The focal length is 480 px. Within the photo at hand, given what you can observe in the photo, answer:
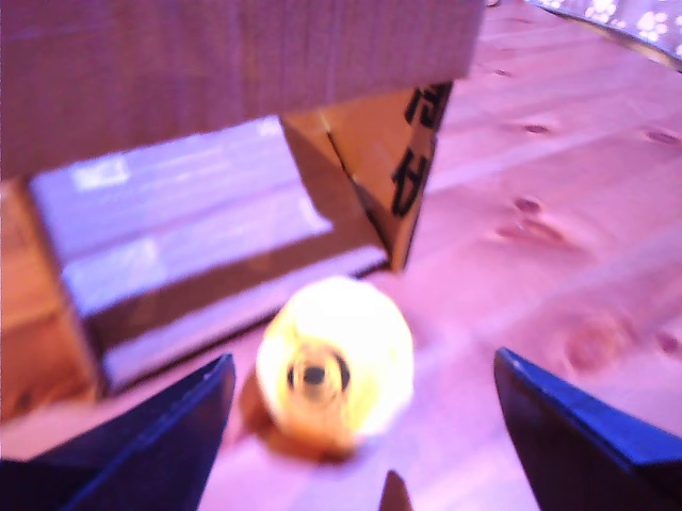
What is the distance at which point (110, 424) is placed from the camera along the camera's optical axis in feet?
0.296

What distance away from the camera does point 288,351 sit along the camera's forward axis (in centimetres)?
16.4

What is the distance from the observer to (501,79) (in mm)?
437

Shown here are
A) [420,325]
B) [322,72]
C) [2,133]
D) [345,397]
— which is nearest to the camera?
[2,133]

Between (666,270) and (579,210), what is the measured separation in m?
0.060

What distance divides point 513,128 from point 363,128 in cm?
19.5

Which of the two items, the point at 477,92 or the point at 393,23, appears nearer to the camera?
the point at 393,23

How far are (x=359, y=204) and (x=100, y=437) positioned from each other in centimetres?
17.9

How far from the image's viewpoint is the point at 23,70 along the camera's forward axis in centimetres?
9.8

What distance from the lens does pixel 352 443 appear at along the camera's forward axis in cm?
17.3

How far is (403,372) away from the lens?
171 millimetres

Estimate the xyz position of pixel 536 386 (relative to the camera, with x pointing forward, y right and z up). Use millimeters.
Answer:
(103, 41, -27)

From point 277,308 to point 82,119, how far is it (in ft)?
0.403

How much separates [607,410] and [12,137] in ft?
0.440

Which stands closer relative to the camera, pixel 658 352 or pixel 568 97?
pixel 658 352

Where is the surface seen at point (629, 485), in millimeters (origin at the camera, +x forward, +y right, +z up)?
(74, 44, -35)

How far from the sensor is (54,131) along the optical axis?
0.108m

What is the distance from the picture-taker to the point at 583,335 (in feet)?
0.758

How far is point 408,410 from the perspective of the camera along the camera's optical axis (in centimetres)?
19.4

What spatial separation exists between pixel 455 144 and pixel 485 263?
122mm

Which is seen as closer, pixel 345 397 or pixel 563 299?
pixel 345 397

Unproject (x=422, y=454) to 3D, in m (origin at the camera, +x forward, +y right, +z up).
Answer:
(0.182, 0.029, -0.074)

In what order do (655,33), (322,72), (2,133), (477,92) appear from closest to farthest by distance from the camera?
(2,133)
(322,72)
(477,92)
(655,33)
